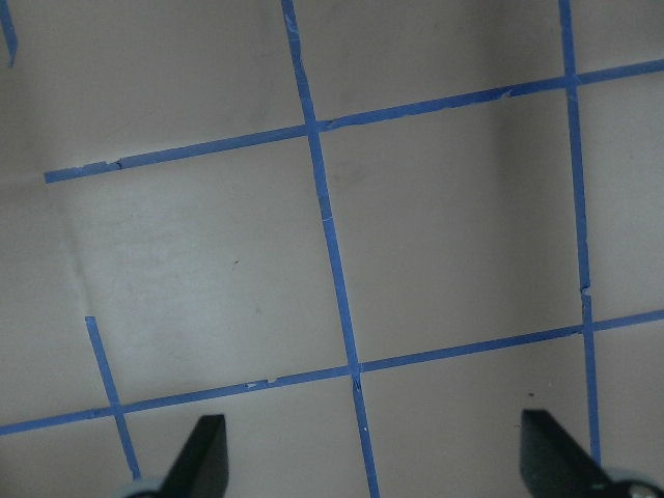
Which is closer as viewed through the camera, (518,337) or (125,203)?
(125,203)

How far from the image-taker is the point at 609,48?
431 millimetres

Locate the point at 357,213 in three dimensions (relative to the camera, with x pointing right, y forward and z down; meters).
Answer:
(0.022, 0.457, -0.034)

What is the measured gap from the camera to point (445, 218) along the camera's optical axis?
460 millimetres

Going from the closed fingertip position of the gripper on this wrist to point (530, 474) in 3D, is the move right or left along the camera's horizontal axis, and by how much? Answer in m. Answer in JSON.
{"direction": "right", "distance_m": 0.044}

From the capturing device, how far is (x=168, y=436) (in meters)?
0.50

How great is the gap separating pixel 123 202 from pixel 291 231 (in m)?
0.16

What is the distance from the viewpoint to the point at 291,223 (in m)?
0.46

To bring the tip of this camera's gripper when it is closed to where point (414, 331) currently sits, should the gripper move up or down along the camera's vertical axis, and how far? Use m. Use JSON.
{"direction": "down", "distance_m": 0.025}

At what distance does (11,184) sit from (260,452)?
358 millimetres

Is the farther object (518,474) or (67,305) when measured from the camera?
(518,474)

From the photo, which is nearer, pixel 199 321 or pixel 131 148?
pixel 131 148

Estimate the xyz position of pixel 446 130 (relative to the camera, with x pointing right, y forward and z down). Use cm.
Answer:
(10.3, 44.3, -10.9)

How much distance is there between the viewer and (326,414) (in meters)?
0.50

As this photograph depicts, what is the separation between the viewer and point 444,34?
427mm

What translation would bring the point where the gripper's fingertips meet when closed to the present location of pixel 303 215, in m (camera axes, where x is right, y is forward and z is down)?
(-0.041, 0.297, -0.090)

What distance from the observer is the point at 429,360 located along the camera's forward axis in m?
0.49

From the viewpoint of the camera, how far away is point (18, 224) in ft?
1.49

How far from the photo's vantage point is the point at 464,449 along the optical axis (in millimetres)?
510

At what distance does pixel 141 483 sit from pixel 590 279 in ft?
1.67

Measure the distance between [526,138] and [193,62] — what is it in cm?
31.0

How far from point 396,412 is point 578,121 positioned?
333mm

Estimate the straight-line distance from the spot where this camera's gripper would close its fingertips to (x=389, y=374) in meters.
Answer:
0.34

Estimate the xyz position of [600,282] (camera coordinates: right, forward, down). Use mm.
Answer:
(262, 475, 33)

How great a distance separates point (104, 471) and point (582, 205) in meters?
0.56
